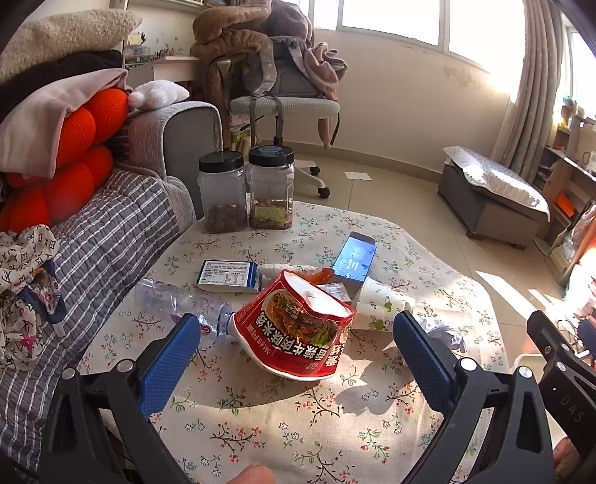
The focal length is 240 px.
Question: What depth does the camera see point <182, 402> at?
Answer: 8.3 in

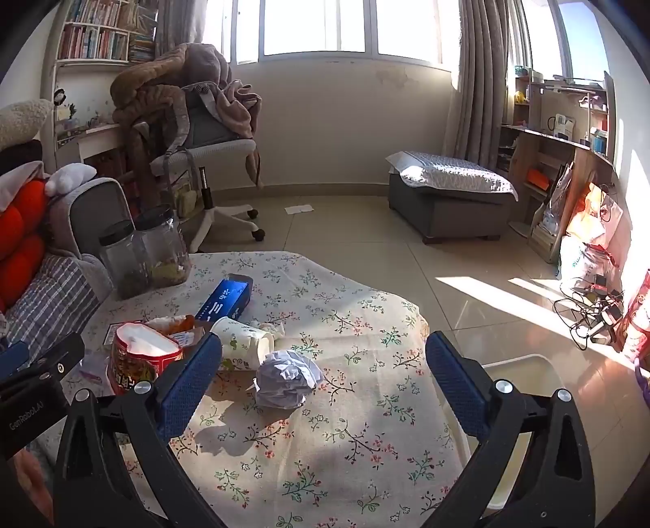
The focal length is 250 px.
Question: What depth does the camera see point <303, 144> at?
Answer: 64.2 in

